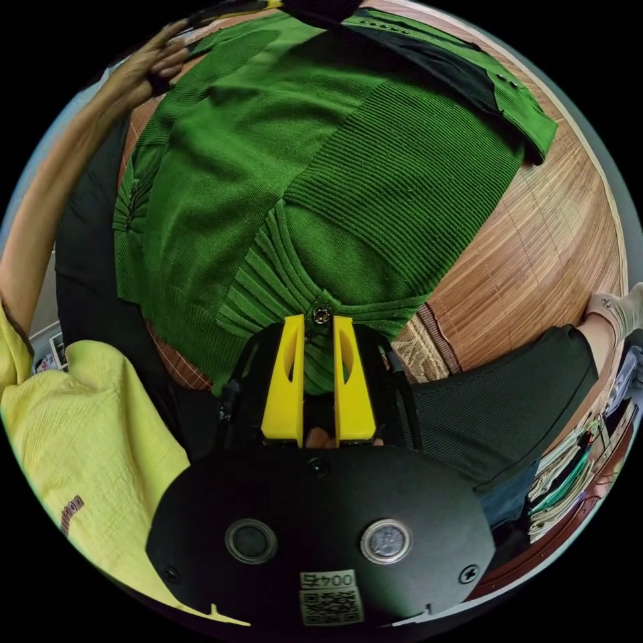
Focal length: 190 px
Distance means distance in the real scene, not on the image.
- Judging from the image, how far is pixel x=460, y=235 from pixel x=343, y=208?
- 0.109 m.
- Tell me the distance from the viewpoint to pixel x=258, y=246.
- 0.159 m.
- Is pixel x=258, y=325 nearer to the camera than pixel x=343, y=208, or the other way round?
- Pixel x=343, y=208.
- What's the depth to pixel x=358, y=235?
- 0.149 m.
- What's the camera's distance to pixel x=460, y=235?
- 0.129 m.
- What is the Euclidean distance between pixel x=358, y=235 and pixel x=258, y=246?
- 0.091 m.
